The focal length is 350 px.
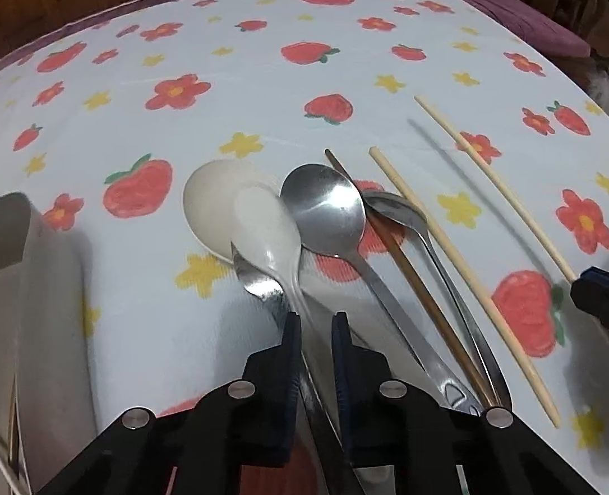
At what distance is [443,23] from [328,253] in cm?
37.8

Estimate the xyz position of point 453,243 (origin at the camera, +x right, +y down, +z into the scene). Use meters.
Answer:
(0.081, -0.002, 0.175)

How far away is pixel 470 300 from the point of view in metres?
0.158

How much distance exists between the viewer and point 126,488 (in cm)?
4.5

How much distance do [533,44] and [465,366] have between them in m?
0.912

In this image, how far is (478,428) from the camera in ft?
0.211

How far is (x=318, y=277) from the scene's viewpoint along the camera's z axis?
165 mm

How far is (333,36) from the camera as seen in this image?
30.7 centimetres

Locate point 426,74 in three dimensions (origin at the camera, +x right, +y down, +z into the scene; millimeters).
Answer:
(109, -156, 269)

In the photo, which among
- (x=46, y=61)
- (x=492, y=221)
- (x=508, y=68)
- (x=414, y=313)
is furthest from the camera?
(x=46, y=61)

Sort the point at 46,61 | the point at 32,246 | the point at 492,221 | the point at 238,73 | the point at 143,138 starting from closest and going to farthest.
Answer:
1. the point at 32,246
2. the point at 492,221
3. the point at 143,138
4. the point at 238,73
5. the point at 46,61

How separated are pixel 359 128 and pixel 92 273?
0.192 m

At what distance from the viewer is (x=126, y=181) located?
7.89 inches

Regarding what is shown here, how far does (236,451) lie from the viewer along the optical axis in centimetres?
6.5

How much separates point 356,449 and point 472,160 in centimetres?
20.6

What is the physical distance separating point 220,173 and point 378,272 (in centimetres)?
9.2

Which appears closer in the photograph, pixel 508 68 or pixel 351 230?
pixel 351 230

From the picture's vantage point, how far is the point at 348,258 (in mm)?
169

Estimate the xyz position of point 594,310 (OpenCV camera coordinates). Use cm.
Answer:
(13.8, 3.2, 12.0)

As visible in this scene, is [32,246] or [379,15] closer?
[32,246]

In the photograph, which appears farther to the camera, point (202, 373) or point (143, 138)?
point (143, 138)

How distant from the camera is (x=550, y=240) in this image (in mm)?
175

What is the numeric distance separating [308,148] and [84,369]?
0.593 ft
